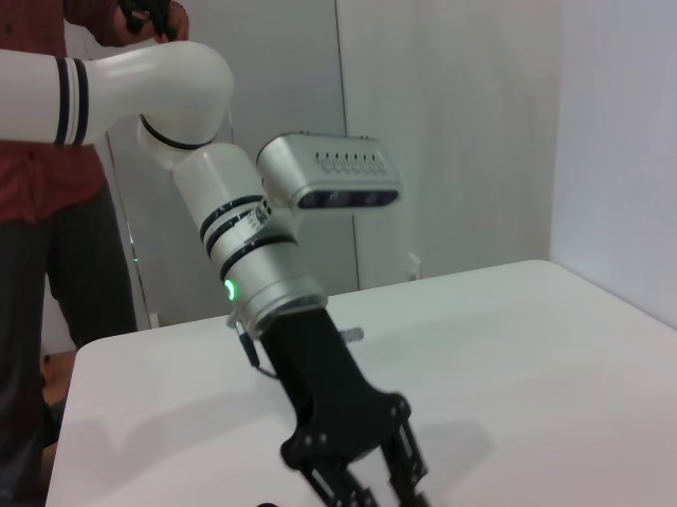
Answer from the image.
How far is the spot at (486, 410) from the spot at (236, 372) in inches? Format: JSON
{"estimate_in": 9.2}
Find the distance between the spot at (489, 400) and the camera. (in inches) Format: JSON
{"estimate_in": 21.7}
camera to the spot at (630, 47) distance pls
(in inches) Format: JSON
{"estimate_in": 25.2}
Work out how far the spot at (630, 47) is from the spot at (295, 105). (in inches) Format: JSON
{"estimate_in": 51.4}
